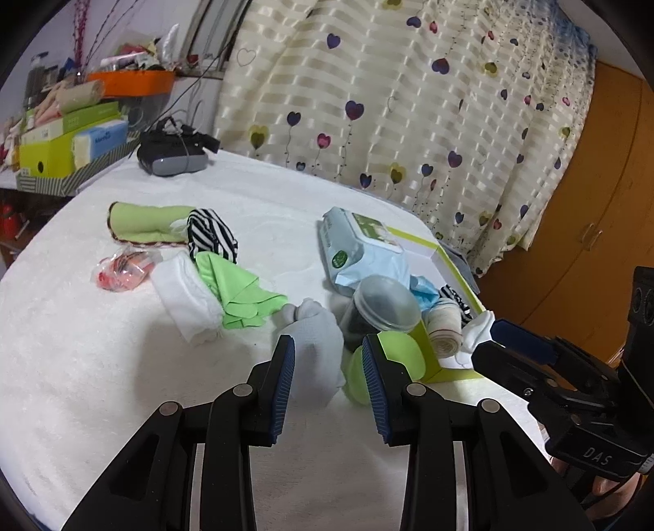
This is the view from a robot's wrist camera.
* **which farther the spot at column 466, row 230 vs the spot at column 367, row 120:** The spot at column 466, row 230
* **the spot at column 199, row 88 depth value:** 56.0 cm
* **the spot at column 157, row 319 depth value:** 18.9 cm
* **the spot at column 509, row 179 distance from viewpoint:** 80.4 cm
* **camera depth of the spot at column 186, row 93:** 55.6 cm
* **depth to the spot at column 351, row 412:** 19.7 cm
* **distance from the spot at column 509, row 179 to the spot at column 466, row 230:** 31.2 cm
